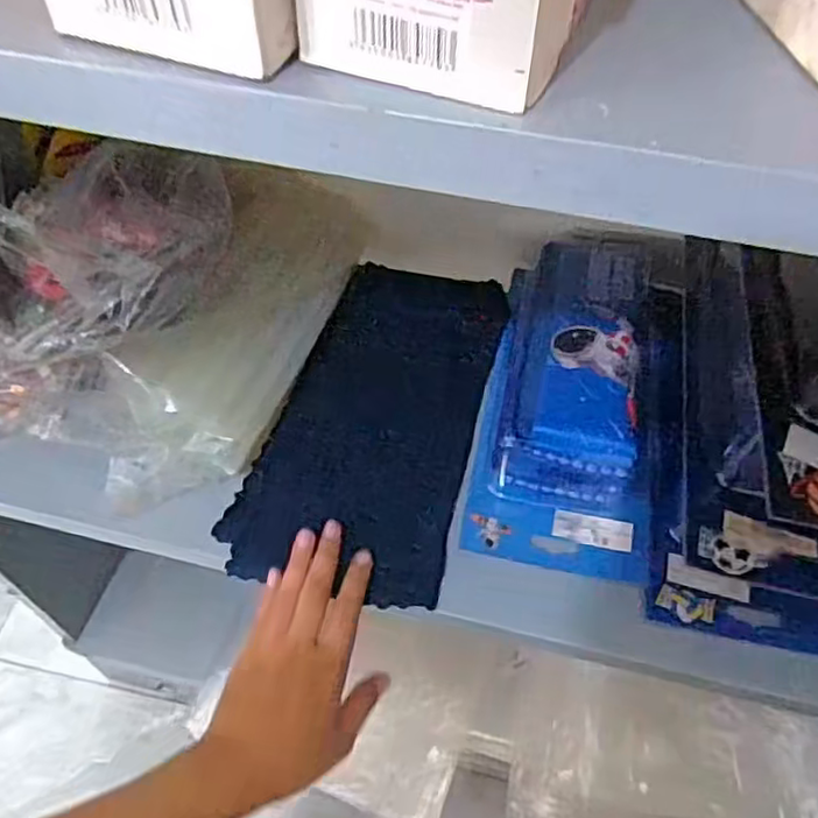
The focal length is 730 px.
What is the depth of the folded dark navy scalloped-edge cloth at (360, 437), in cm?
54.0
